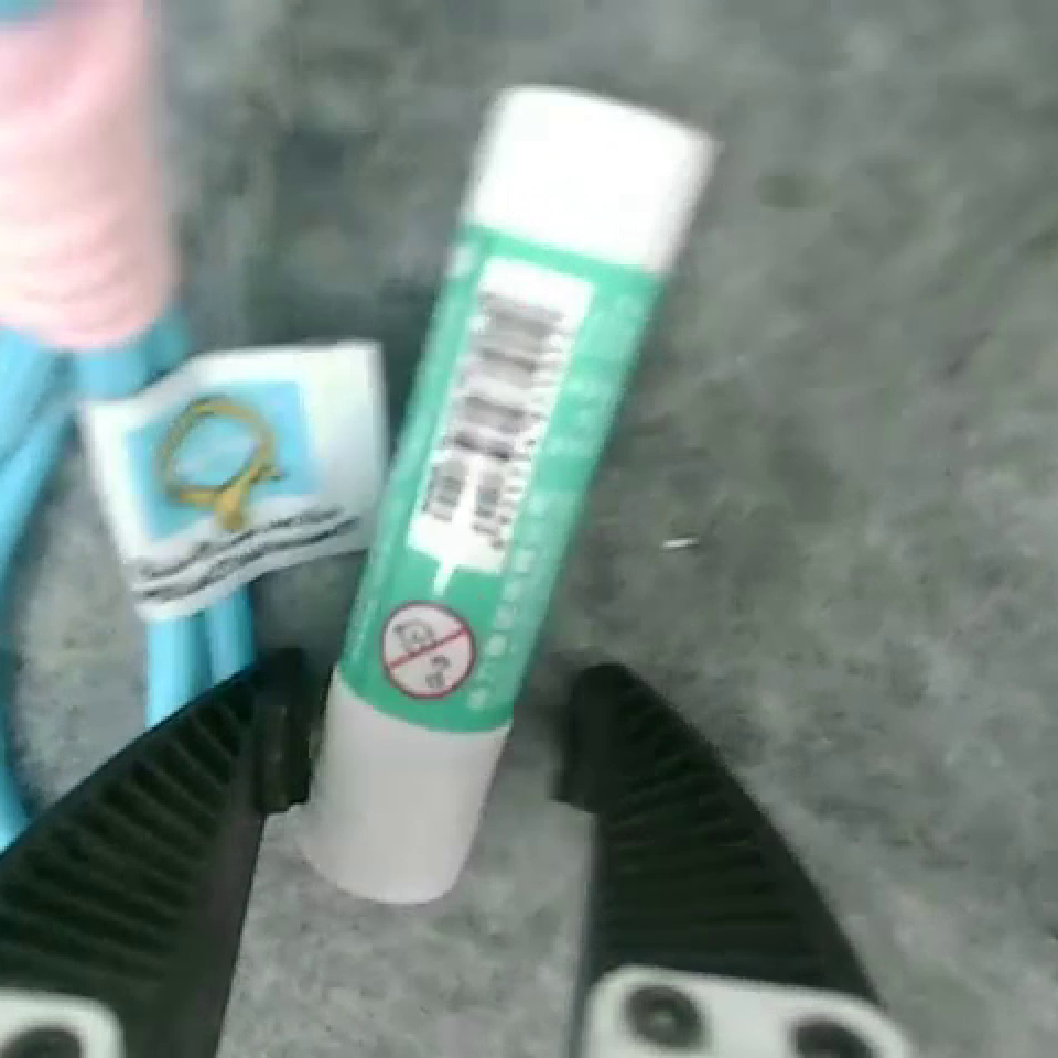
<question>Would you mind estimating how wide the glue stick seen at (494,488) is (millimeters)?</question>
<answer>20mm.</answer>
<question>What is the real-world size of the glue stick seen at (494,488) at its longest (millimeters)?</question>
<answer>86mm.</answer>
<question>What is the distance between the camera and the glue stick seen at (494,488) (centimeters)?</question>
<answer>9.5cm.</answer>
